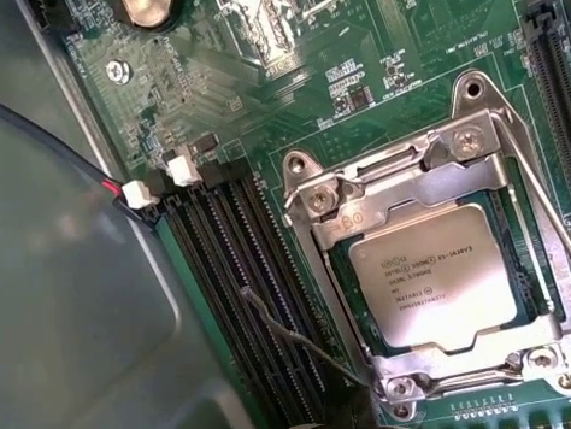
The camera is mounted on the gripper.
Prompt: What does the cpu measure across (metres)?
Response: Roughly 0.043m.

